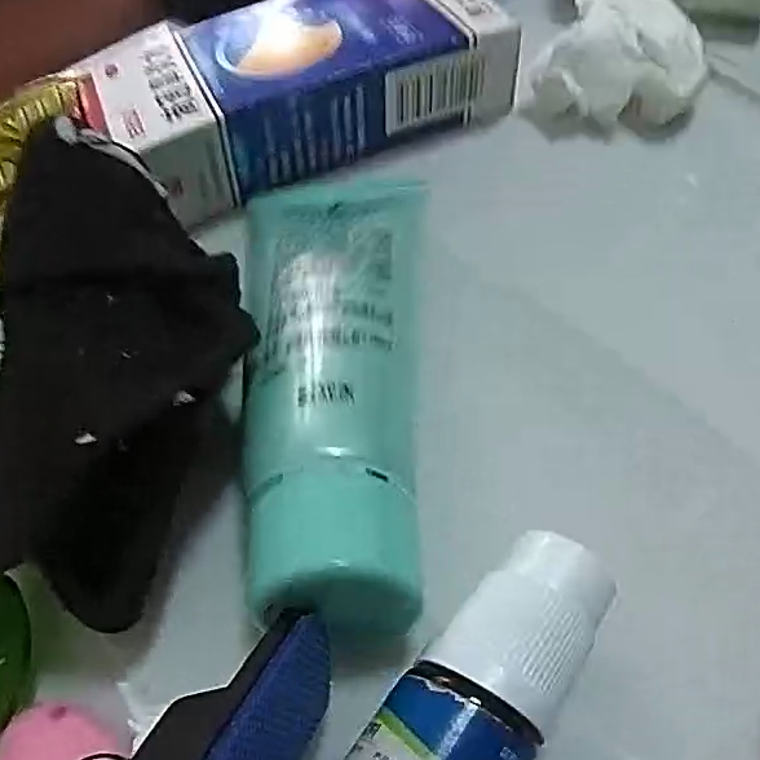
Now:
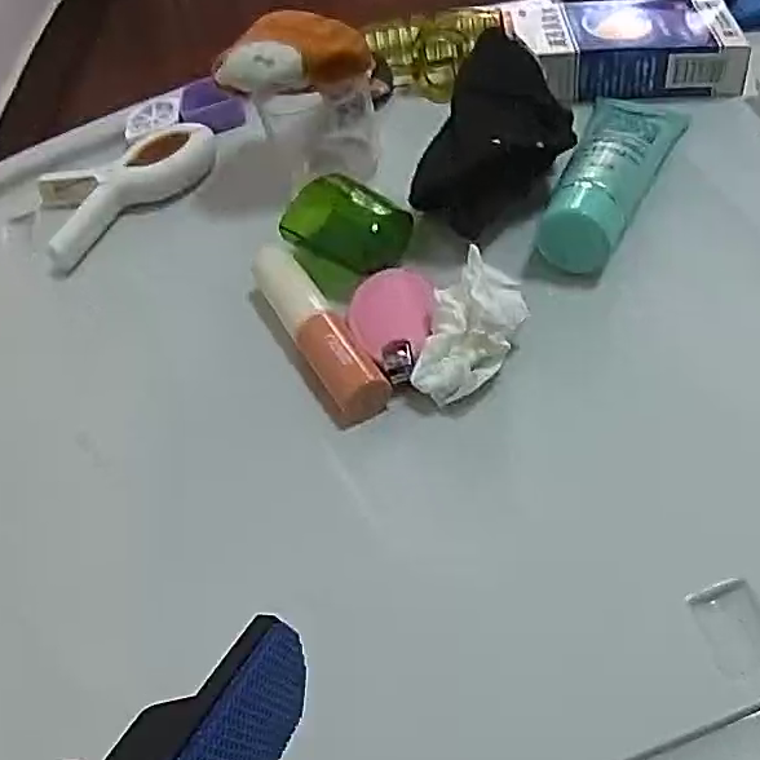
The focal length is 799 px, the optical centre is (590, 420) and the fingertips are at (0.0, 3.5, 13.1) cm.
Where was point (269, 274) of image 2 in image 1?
out of view
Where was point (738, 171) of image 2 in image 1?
[546, 252]
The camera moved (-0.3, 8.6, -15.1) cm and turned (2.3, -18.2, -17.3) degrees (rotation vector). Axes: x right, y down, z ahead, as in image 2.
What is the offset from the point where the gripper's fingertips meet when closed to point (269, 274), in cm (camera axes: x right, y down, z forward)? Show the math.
Match in image 1: out of view, so can't triangulate
Depth ≈ 27.2 cm
Right of the camera ≈ -11.7 cm
Down from the camera ≈ -5.3 cm
Offset = (right, down, depth) - fingertips = (-11.7, -5.3, 27.2) - (0.0, 3.5, 13.1) = (-11.7, -8.8, 14.1) cm
Would the fingertips close on that exact spot? no
